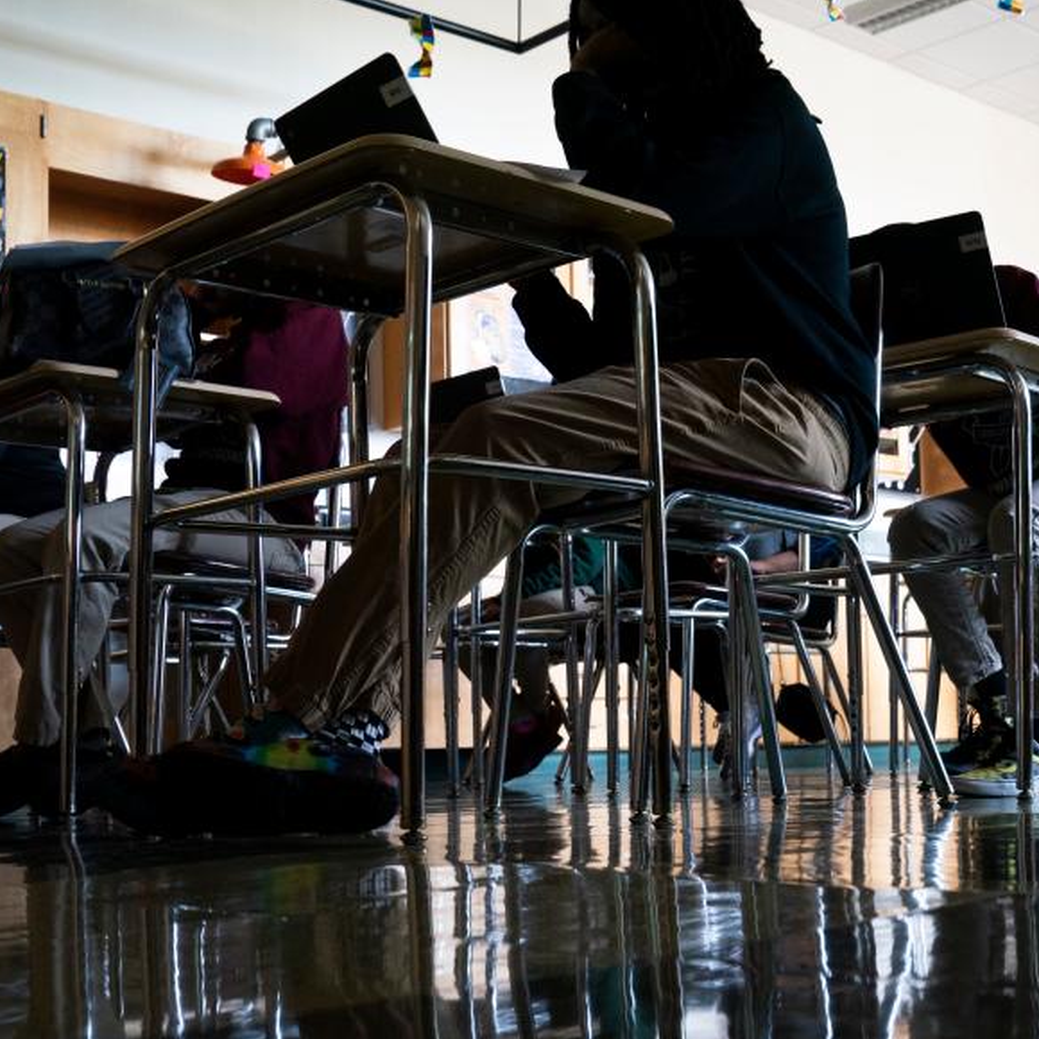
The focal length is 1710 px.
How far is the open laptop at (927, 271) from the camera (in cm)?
262.7
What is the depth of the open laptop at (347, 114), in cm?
204.3
